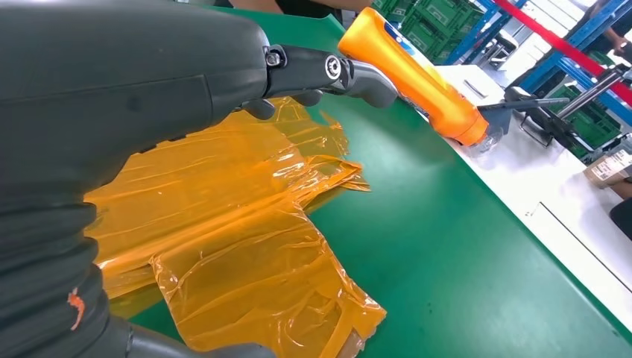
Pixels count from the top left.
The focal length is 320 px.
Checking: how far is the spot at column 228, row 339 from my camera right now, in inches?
about 7.9 in
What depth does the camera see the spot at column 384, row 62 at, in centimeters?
about 48.6 cm
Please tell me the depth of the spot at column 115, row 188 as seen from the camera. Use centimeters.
about 22.9 cm
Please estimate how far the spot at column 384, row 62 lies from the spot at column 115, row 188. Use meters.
about 0.402 m
